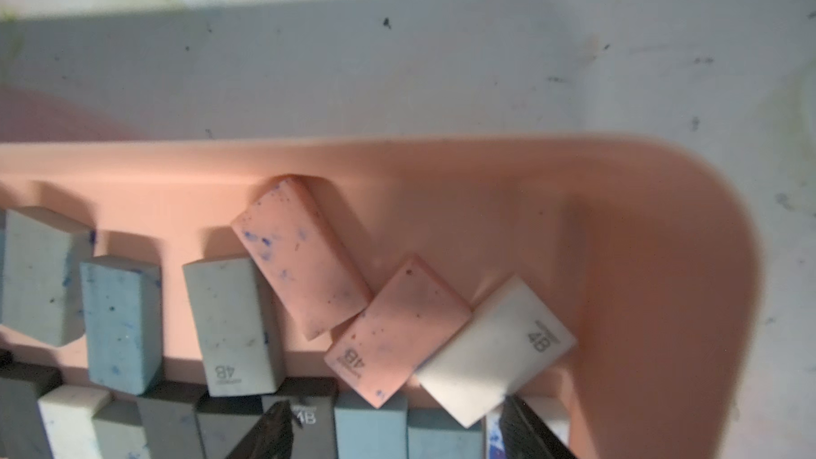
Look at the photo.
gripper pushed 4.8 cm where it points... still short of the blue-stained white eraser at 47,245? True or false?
false
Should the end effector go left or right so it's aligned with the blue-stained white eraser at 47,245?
left
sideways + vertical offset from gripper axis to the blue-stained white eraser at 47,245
left 12.0 cm and up 3.8 cm
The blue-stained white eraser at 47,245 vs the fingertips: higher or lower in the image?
higher
